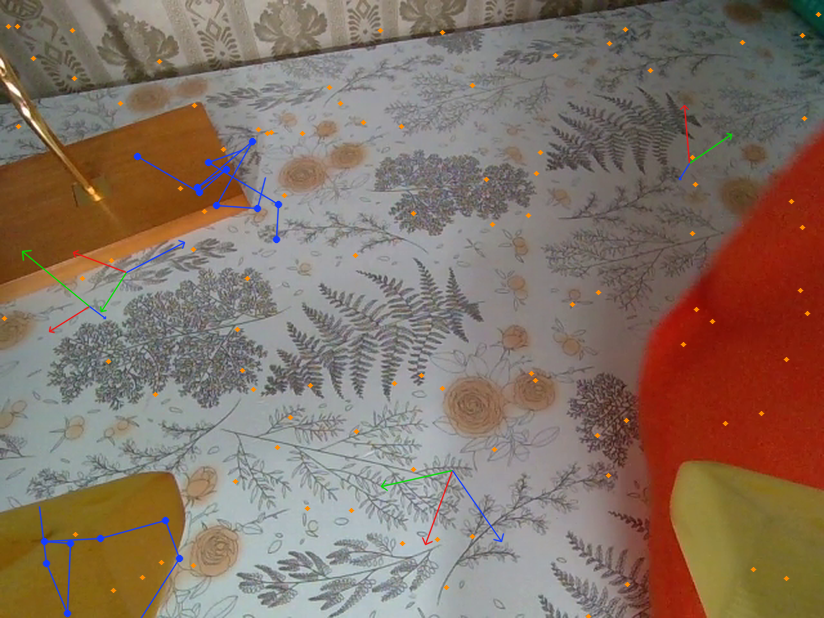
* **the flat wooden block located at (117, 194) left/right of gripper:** left
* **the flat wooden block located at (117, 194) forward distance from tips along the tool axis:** 12.5 inches
